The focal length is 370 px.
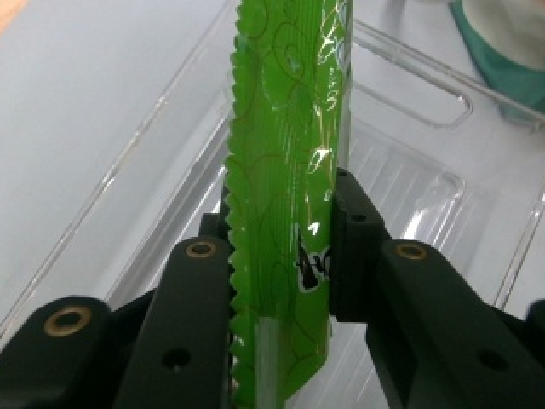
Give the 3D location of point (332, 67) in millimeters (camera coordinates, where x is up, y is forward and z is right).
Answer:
(33, 90, 15)

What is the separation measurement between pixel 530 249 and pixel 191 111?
222mm

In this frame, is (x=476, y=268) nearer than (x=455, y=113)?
Yes

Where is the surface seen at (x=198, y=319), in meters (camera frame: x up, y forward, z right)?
(-0.018, 0.059, -0.012)

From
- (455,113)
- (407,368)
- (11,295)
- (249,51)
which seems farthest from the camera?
(455,113)

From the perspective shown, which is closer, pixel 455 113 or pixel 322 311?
pixel 322 311

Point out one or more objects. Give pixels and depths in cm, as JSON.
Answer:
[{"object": "tray", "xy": [445, 109], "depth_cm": 24.0}, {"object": "packet", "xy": [286, 171], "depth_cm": 8.6}]

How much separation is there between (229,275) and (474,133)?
22.2 cm

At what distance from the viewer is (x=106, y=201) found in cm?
22.0

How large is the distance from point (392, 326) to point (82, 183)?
0.209 meters

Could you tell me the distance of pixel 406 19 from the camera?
0.256 metres

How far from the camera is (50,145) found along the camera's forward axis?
228 mm

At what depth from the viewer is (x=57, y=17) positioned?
9.83 inches

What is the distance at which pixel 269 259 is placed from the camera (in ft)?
0.281

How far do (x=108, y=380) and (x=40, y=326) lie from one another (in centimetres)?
1.4

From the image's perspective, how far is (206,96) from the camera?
0.781 feet

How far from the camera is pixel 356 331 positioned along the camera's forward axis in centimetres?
20.5

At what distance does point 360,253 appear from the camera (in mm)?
84
